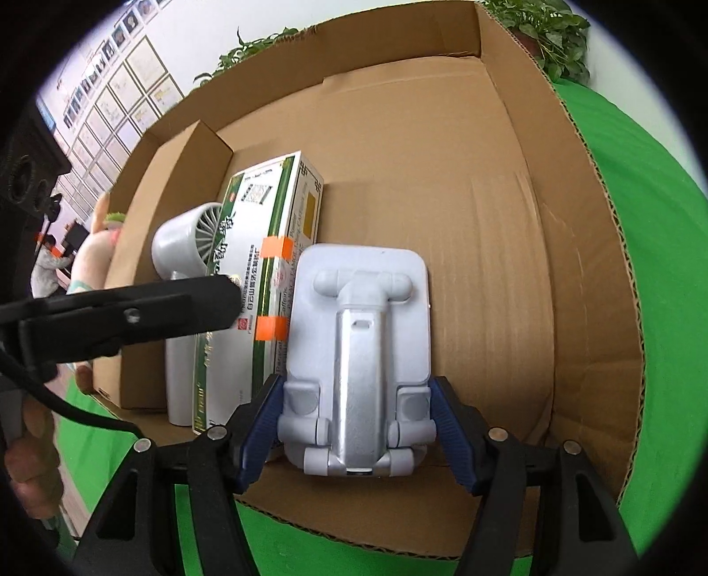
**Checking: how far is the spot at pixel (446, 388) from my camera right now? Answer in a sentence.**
The distance between the lens and the spot at pixel (446, 388) is 3.8 inches.

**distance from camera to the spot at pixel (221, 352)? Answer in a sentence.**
The distance from the camera to the spot at pixel (221, 352) comes out to 5.4 inches.

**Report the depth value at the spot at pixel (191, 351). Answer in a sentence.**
The camera sees the spot at pixel (191, 351) at a depth of 6.2 inches.

